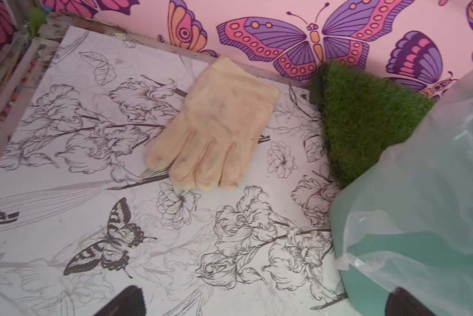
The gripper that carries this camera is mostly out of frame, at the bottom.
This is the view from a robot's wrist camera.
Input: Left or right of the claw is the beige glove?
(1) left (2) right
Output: (1)
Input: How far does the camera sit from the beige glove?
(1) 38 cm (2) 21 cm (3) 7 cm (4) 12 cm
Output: (1)
